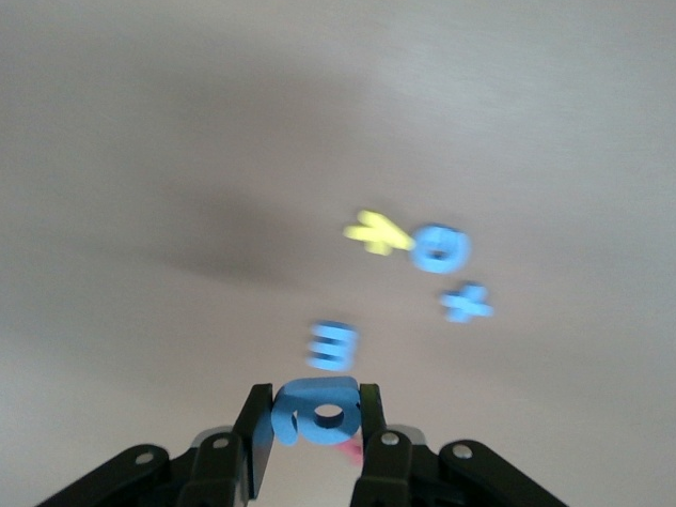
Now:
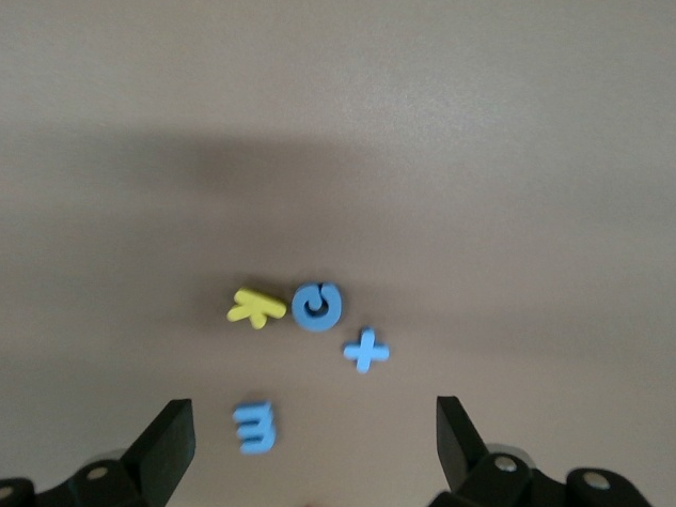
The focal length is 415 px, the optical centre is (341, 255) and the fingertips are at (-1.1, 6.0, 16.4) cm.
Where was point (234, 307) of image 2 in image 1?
[360, 226]
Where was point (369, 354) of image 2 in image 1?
[472, 307]
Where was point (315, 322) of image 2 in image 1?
[431, 264]
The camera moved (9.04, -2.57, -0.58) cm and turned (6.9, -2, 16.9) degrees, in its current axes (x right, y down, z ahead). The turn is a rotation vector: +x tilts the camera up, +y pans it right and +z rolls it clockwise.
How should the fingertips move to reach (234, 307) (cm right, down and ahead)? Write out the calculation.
Same point in image 1: (360, 226)
Lens distortion: small
Without the rotation = (360, 226) rotated by (-6.9, 2, -16.9) degrees = (372, 269)
Parallax in x = 372 - 234 = 138 px
Pixels from centre = 372 - 341 = 31 px
Depth = (focal length * move right - pixels from centre * move ahead) / parallax = (415 * 9.04 - 31 * (-0.58)) / 138 = (3751.6 - (-17.98)) / 138 = 3769.58 / 138 = 27.3 cm
Right of the camera = (x - centre x) * depth / focal length = (234 - 341) * 27.3 / 415 = -7.0 cm
Down from the camera = (y - centre y) * depth / focal length = (307 - 255) * 27.3 / 415 = 3.4 cm
Offset = (right, down, depth) - fingertips = (-7.0, 3.4, 27.3) - (-1.1, 6.0, 16.4) = (-5.9, -2.6, 10.9) cm
Would closing now pinch that exact spot? no
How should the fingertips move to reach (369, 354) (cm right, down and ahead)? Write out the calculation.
Same point in image 1: (472, 307)
Lens distortion: small
Without the rotation = (472, 307) rotated by (-6.9, 2, -16.9) degrees = (508, 315)
Parallax in x = 508 - 369 = 139 px
Pixels from centre = 508 - 341 = 167 px
Depth = (focal length * move right - pixels from centre * move ahead) / parallax = (415 * 9.04 - 167 * (-0.58)) / 139 = (3751.6 - (-96.86)) / 139 = 3848.46 / 139 = 27.7 cm
Right of the camera = (x - centre x) * depth / focal length = (369 - 341) * 27.7 / 415 = 1.9 cm
Down from the camera = (y - centre y) * depth / focal length = (354 - 255) * 27.7 / 415 = 6.6 cm
Offset = (right, down, depth) - fingertips = (1.9, 6.6, 27.7) - (-1.1, 6.0, 16.4) = (3.0, 0.6, 11.3) cm
Would closing now pinch that exact spot? no
